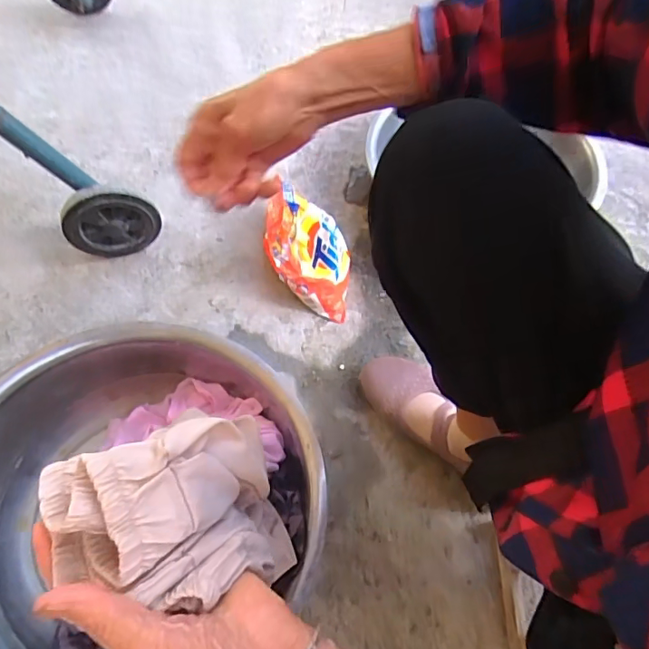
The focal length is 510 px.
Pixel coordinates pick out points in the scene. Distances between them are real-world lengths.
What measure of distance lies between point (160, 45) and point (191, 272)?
620 mm

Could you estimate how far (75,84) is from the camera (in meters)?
1.020

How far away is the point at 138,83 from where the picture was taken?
102.4 cm

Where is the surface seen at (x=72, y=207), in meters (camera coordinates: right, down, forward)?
(-0.338, -0.157, 0.680)

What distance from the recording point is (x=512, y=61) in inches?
14.14

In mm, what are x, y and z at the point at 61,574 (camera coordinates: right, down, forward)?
(-148, 140, 286)

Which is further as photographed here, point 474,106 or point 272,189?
point 272,189

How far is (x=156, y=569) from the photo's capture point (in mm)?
281

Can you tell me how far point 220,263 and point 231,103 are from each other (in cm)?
43.6

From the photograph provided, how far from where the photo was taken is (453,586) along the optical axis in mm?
600

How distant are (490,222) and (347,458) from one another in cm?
39.6

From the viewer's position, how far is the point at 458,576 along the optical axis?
0.605 m

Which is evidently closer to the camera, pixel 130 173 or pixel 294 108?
pixel 294 108

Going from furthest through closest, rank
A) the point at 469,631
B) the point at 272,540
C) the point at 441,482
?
the point at 441,482 > the point at 469,631 > the point at 272,540

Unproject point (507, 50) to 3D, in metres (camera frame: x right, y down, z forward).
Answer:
(0.129, -0.193, 0.358)

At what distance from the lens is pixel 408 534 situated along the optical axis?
0.628m

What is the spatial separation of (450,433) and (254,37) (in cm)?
102.9

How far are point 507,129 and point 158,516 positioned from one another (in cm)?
34.2

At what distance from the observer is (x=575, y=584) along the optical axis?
290 mm

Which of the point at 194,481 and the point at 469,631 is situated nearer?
the point at 194,481

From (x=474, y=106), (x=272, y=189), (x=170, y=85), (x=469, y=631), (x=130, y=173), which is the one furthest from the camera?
(x=170, y=85)

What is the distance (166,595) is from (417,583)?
410 millimetres

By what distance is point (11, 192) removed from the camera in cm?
86.1
